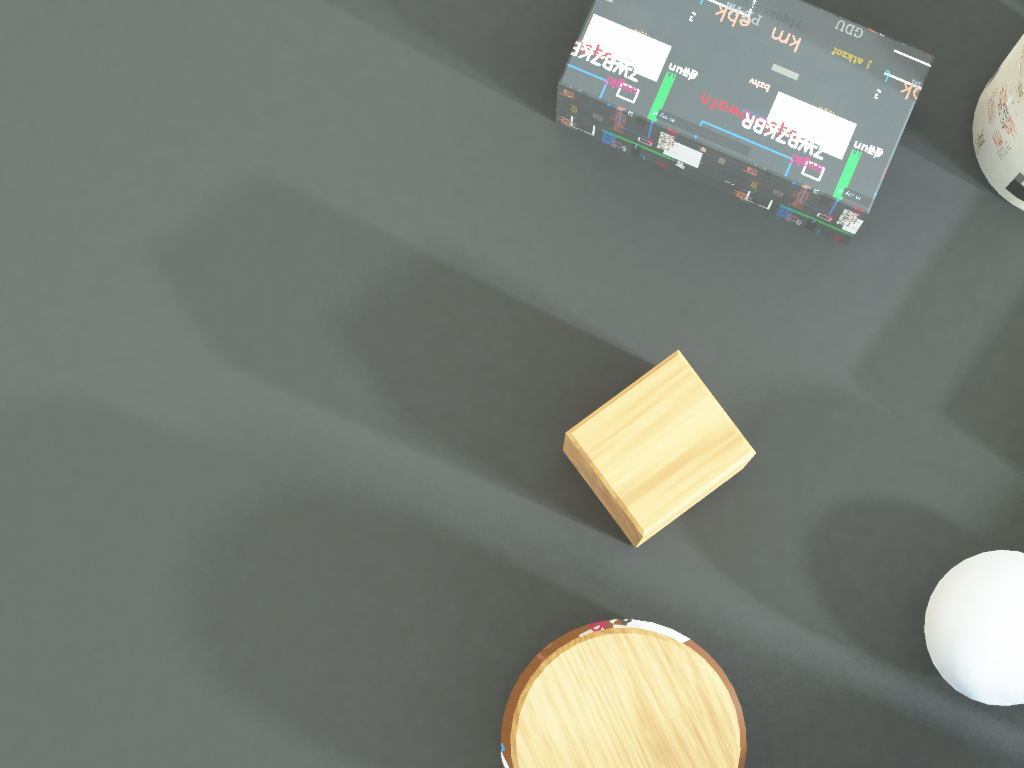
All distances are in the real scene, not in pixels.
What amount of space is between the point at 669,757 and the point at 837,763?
117 mm

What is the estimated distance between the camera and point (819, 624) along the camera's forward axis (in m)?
1.176

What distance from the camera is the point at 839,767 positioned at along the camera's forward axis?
1170 mm

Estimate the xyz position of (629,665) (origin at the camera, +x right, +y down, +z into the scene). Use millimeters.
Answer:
(40, 97, 1079)

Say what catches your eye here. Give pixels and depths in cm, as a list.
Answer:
- block [657, 448]: 111.0 cm
- ball [980, 627]: 112.2 cm

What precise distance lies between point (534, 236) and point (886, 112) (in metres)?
0.150

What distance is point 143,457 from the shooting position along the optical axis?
1183 mm

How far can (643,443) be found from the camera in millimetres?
1110

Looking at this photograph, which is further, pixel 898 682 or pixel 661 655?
pixel 898 682

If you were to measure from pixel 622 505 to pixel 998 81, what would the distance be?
206 millimetres

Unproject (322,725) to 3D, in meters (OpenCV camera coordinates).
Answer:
(-0.071, 0.128, 1.172)

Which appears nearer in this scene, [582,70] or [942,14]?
[582,70]

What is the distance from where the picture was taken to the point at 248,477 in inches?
46.55

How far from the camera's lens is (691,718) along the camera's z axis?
1.077 metres

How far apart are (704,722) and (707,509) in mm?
125

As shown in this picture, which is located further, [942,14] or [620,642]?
[942,14]

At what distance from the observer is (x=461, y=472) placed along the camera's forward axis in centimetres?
118.3

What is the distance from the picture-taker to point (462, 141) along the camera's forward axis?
1.196m
